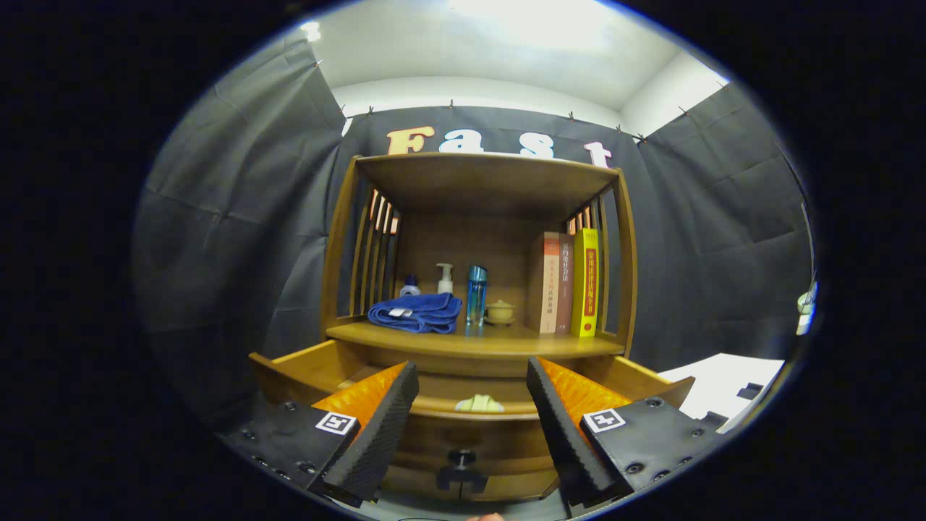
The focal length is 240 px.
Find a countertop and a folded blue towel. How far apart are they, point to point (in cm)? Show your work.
Countertop: pixel (506, 341), depth: about 46.8 cm
Folded blue towel: pixel (416, 312), depth: about 52.1 cm
Difference across the image: about 20.7 cm
Depth difference = 52.1 - 46.8 = 5.3 cm
Distance = sqrt(difference across the image^2 + depth difference^2) = sqrt(20.7^2 + 5.3^2) = 21.4 cm
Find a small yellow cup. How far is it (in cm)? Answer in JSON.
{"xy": [500, 311], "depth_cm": 68.4}
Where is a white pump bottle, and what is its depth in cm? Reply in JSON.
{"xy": [445, 277], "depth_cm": 75.8}
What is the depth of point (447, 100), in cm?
146.4
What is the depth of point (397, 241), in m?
0.797
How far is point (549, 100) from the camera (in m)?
1.516
